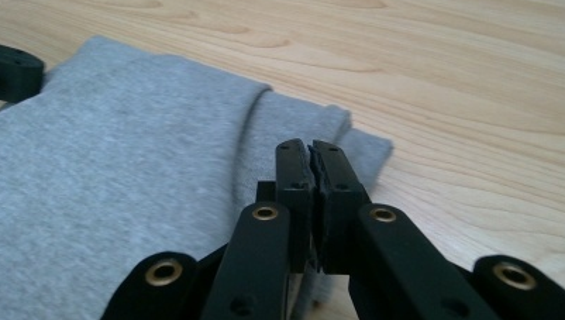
(1) what is distance of the spot at pixel (424, 181) to the camera
Options: 15.1 centimeters | 7.7 centimeters
Solution: 15.1 centimeters
(2) I'm trying to figure out if the spot at pixel (95, 271) or the spot at pixel (479, 250) is closer to the camera. Which?
Options: the spot at pixel (479, 250) | the spot at pixel (95, 271)
Solution: the spot at pixel (95, 271)
(3) If I'm looking through this camera, how far away is the spot at pixel (237, 240)?
Options: 6.3 centimeters | 3.0 centimeters
Solution: 6.3 centimeters
(4) I'm wondering how far the spot at pixel (200, 4) is from the spot at pixel (95, 271).
Options: 21.3 centimeters | 40.8 centimeters
Solution: 21.3 centimeters
